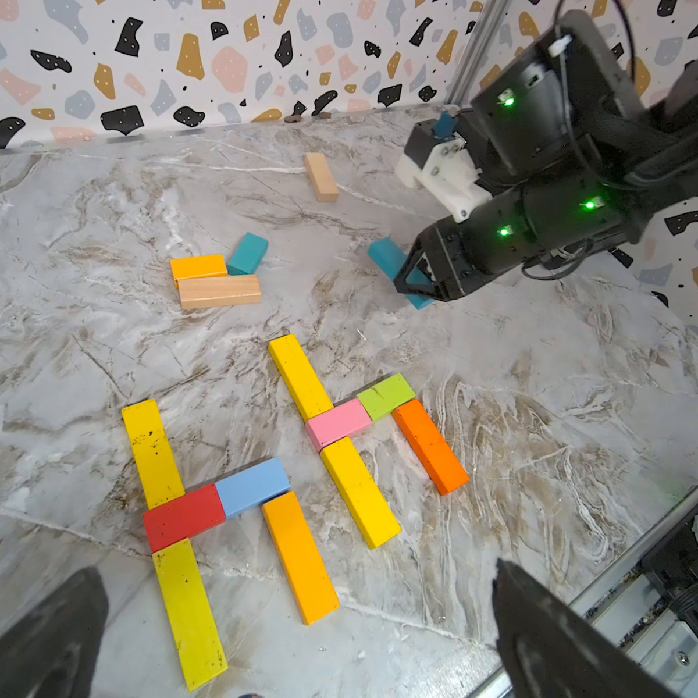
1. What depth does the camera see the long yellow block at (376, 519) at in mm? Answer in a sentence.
It's about 339 mm away.
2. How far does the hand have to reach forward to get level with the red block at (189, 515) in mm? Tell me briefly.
166 mm.
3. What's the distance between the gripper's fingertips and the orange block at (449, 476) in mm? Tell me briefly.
Close to 317 mm.
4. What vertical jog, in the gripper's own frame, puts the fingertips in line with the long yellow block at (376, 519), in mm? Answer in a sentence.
Shift 179 mm down.
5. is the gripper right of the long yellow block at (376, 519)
No
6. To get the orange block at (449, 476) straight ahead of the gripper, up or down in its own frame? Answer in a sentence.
Move down.
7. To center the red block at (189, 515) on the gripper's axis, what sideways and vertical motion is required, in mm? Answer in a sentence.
Move 86 mm to the left and 155 mm down.
